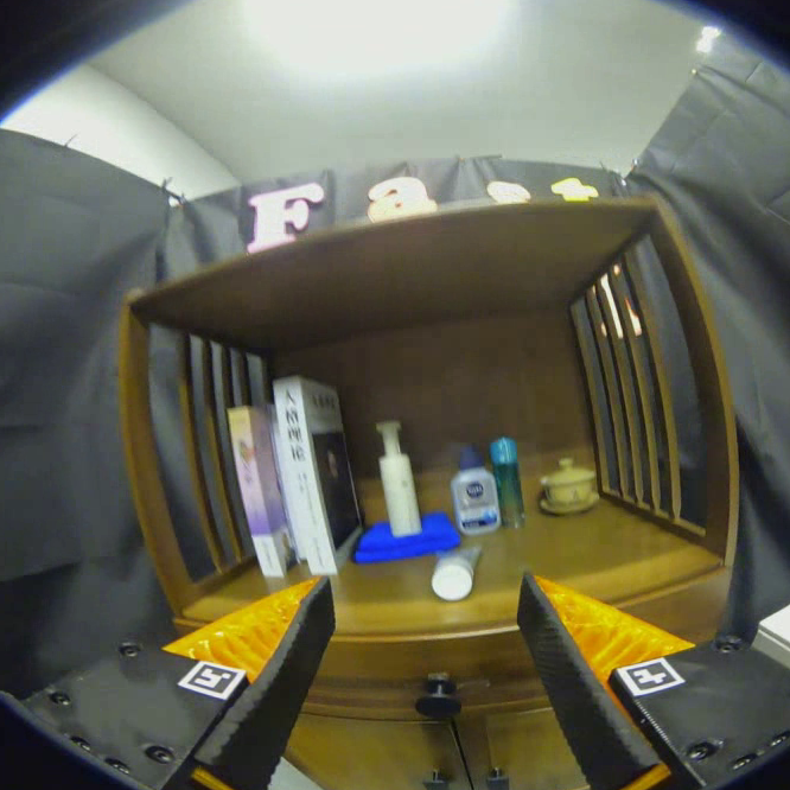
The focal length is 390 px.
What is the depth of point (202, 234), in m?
1.047
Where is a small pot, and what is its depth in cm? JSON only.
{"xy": [572, 480], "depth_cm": 51.6}
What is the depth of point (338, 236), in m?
0.292
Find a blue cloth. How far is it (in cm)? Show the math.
Location: (382, 548)
Edges: (357, 546), (454, 529)
Apparent span = sqrt((454 - 357)**2 + (546 - 529)**2) = 98 px
Actual span ~ 12.7 cm
Distance from the camera = focal length * actual span / apparent span = 390 * 12.7 / 98 = 50.5 cm
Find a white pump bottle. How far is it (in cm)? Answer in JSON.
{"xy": [399, 486], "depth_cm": 52.6}
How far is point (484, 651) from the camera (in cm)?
26.3
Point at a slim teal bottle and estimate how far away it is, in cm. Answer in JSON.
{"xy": [503, 447], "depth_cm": 52.2}
